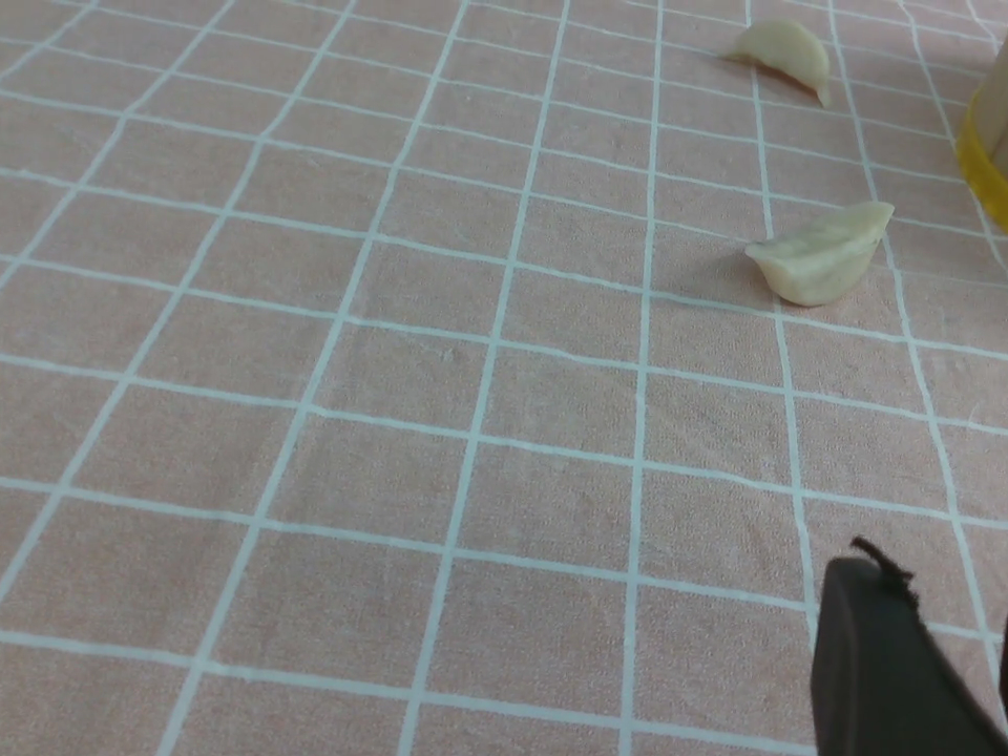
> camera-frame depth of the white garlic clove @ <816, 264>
Approximately 35.8 centimetres
